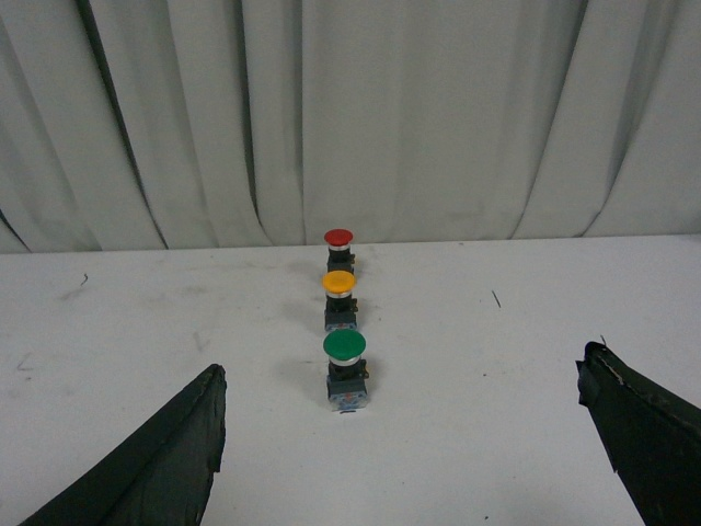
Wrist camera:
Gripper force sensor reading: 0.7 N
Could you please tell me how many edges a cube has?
A cube has 12 edges.

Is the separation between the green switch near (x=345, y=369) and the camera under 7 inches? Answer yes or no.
no

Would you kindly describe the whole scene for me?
Three push buttons with coloured tops and dark bases stand in a line on a scuffed white surface. Two dark gripper fingers reach in from the lower corners. A pale curtain hangs behind the surface.

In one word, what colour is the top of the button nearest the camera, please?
Green

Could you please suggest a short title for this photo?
Push buttons on a white table

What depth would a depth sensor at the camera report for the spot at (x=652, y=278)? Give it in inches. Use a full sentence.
The scene depth at the spot at (x=652, y=278) is 23.7 inches.

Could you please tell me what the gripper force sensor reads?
The gripper force sensor reads 0.7 N.

